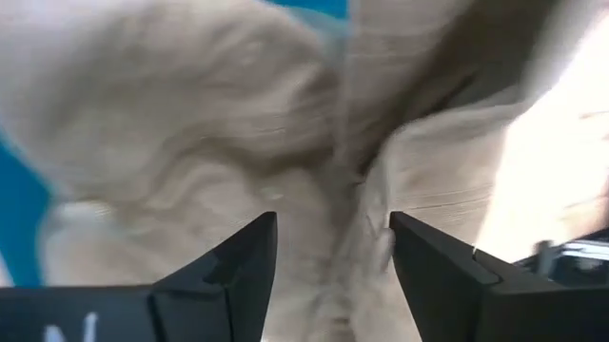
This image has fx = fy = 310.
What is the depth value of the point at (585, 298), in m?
The range from the camera to the point at (585, 298) is 0.040 m.

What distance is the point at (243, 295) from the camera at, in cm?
In this image, the depth of the point at (243, 295) is roughly 6.8 cm.

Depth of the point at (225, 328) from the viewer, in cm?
Along the camera's viewing axis, the point at (225, 328) is 5.9 cm out.

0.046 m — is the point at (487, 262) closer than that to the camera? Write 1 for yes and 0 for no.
0

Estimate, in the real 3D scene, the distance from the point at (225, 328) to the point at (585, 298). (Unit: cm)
As the crow flies, the point at (225, 328) to the point at (585, 298) is 5.7 cm.

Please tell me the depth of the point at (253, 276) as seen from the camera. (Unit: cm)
The camera sees the point at (253, 276) at a depth of 7.5 cm.

